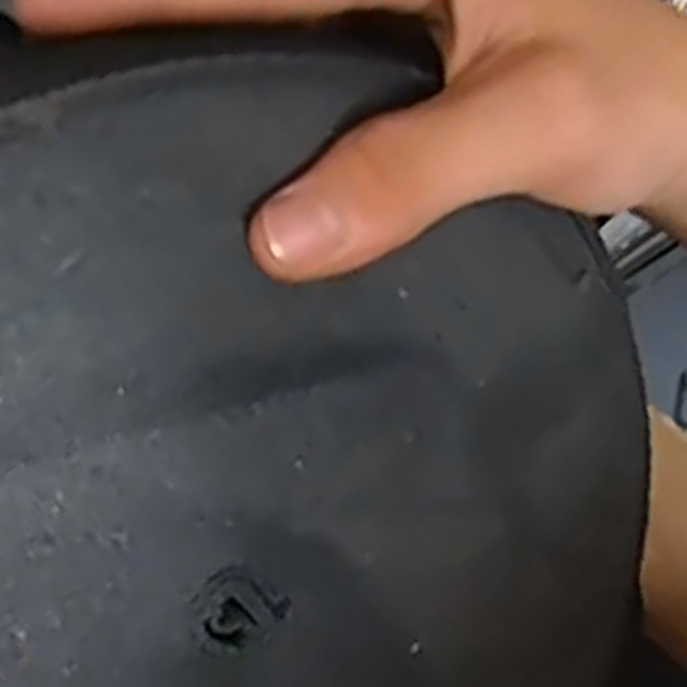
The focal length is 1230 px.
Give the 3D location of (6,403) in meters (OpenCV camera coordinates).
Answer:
(-0.058, 0.010, 0.216)

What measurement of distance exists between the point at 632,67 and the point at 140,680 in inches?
6.14

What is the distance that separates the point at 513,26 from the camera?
0.765 ft

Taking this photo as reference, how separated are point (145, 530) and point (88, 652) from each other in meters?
0.026

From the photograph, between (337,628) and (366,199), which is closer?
(366,199)

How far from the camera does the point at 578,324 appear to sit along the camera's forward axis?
278 millimetres

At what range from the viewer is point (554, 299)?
27.2cm

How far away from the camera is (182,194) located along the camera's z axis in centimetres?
21.9

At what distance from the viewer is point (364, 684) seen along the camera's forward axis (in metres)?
0.278

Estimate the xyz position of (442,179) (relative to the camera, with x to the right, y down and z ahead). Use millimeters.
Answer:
(18, -30, 225)

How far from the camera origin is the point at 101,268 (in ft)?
0.709

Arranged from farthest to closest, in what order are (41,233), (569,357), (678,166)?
(569,357) > (678,166) > (41,233)

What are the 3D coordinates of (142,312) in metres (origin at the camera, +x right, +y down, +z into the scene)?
(-0.036, -0.006, 0.223)

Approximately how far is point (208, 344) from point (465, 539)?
0.282 feet

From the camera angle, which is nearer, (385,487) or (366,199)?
(366,199)

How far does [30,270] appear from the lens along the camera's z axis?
0.209 m

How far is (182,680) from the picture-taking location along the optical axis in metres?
0.254

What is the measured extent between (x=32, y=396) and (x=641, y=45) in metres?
0.135

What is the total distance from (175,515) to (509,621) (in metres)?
0.096

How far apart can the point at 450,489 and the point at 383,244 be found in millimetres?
72

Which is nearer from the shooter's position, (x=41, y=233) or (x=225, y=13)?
(x=41, y=233)

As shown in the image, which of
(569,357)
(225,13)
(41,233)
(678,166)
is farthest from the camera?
(569,357)

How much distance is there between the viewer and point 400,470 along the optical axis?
0.872ft
